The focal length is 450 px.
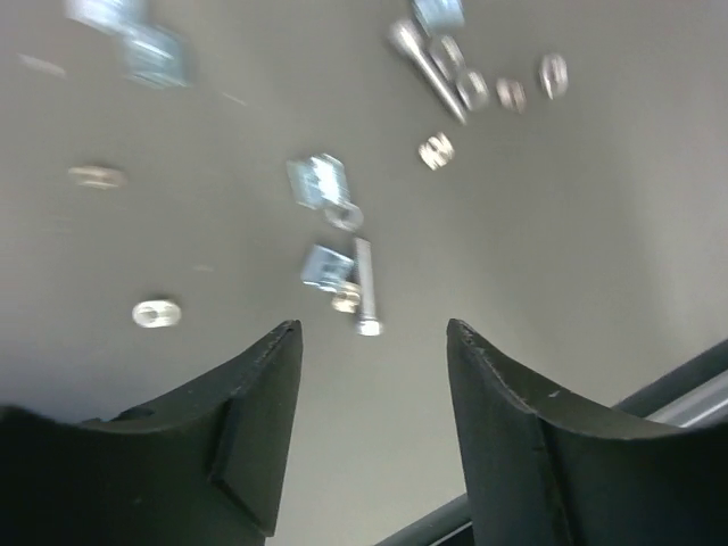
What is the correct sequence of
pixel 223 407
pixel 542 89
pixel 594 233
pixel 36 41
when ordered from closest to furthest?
pixel 223 407, pixel 36 41, pixel 542 89, pixel 594 233

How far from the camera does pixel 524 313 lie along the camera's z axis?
0.246 meters

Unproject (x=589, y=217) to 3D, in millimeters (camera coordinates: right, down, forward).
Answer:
(119, -30, 239)

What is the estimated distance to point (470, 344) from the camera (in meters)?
0.117

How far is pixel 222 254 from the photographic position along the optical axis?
0.701 feet

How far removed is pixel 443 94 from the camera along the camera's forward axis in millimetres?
210

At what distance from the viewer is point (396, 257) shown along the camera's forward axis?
0.227 meters

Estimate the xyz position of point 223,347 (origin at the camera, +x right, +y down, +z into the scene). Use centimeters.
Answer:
(-7.4, 3.7, 22.4)

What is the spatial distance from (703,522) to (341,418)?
0.218 meters

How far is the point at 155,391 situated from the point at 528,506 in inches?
8.10

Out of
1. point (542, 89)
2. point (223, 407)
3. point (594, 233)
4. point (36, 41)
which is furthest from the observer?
point (594, 233)

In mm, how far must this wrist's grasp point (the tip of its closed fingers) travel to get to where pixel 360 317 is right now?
83

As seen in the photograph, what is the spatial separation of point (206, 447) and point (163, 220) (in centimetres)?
16.4

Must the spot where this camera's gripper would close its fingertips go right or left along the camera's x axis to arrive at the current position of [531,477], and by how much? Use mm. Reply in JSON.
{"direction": "right", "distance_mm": 24}

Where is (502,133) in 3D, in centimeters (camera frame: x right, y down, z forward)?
(6.6, -7.0, 22.1)

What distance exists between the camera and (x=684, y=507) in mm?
39

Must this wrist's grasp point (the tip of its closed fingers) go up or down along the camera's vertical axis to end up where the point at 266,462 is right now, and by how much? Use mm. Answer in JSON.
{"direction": "down", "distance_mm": 25}

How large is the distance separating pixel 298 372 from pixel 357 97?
5.18 inches

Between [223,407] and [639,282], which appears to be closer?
[223,407]

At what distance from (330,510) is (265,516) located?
173mm

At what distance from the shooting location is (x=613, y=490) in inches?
1.98

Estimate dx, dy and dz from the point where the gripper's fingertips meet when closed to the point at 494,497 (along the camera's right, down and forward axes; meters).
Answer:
(0.024, 0.026, -0.060)

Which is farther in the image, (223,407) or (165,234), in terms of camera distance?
(165,234)

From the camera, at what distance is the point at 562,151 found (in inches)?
8.99

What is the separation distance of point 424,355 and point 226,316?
0.347 ft

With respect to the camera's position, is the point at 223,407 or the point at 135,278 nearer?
the point at 223,407

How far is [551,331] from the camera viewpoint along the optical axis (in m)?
0.251
